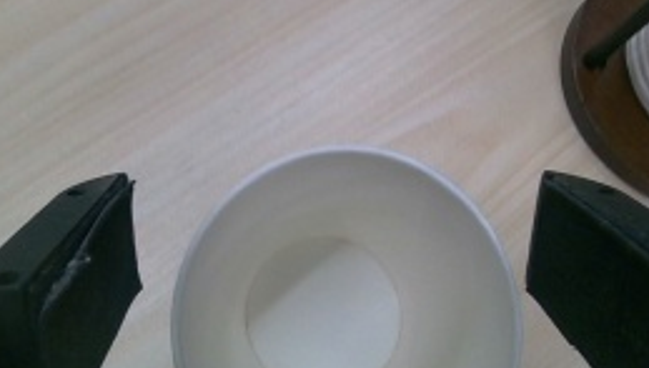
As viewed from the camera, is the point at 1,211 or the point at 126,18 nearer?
the point at 1,211

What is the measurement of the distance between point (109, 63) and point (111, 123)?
0.03 metres

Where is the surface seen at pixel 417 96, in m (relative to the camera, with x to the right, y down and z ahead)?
(0.036, -0.034, 0.214)

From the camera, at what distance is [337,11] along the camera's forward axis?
0.724 feet

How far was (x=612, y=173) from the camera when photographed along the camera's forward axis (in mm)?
211

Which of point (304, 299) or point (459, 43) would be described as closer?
point (304, 299)

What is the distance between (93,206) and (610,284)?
75 mm

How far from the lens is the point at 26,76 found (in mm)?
205

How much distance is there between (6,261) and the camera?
0.07 meters

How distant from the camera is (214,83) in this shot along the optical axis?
21.0 cm

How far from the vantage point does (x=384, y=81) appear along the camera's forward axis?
21.5 cm

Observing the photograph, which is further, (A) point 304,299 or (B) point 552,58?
(B) point 552,58

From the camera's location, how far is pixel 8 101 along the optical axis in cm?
20.2

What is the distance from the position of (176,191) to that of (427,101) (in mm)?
102

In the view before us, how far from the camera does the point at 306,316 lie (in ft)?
0.63

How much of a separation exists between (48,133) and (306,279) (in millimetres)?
113

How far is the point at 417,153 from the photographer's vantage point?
0.684 feet

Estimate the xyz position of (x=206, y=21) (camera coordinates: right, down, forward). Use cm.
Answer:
(-4.8, -6.6, 21.6)

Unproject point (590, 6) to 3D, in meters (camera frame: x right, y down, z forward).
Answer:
(0.102, -0.069, 0.216)

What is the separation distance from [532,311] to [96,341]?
16.1 centimetres

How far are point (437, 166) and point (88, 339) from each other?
0.15 metres
